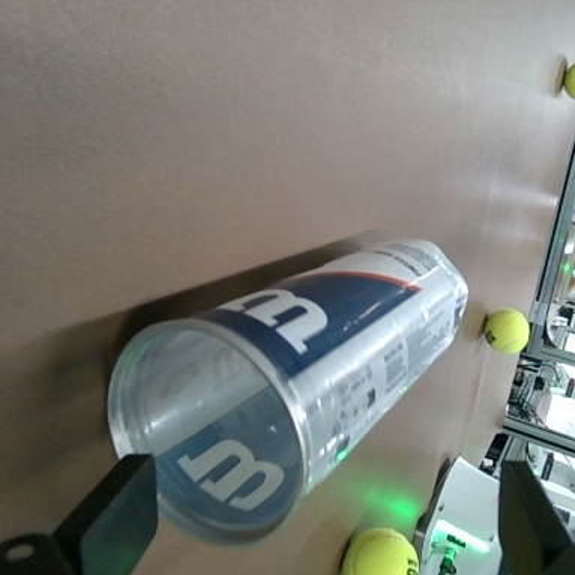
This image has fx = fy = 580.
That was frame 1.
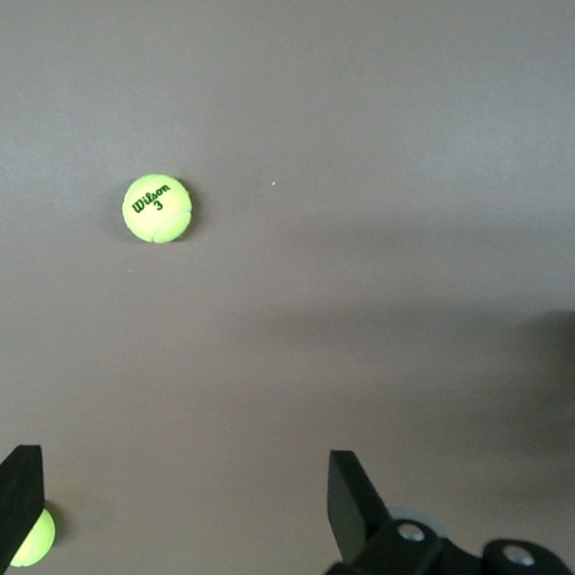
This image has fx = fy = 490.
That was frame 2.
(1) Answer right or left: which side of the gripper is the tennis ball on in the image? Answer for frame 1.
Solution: Right.
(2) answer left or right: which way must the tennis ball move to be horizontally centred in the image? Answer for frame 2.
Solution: Right.
